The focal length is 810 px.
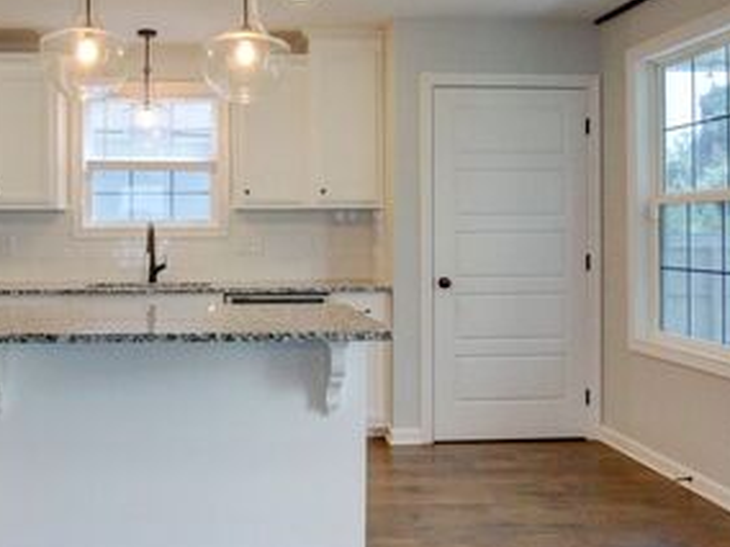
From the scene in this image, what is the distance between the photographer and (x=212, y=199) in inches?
200

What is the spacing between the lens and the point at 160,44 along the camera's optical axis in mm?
4924

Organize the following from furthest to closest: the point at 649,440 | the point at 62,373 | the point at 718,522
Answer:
the point at 649,440 → the point at 718,522 → the point at 62,373

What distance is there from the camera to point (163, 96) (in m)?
4.96

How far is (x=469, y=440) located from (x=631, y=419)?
0.85 m

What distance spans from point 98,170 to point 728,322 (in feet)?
11.6

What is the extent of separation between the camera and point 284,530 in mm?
2921

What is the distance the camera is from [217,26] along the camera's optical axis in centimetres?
451

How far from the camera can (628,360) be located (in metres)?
4.61

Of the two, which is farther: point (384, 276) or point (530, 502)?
point (384, 276)

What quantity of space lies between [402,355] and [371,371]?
21 cm

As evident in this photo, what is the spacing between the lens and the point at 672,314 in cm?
440

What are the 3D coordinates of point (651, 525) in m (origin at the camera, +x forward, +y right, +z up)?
(3.53, 1.12, -1.00)

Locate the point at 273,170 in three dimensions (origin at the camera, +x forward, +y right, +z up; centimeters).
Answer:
(479, -56, 62)

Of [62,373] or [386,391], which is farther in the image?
[386,391]

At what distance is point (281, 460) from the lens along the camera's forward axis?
114 inches

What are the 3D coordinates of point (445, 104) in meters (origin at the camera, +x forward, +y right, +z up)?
(4.64, 0.43, 0.96)

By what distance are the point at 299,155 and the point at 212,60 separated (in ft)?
6.95

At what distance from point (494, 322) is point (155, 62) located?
2.58 m

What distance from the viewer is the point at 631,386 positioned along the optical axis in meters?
4.59

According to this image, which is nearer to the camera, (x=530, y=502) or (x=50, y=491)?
(x=50, y=491)

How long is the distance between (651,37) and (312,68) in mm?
1789

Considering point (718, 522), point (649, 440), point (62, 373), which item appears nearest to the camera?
point (62, 373)
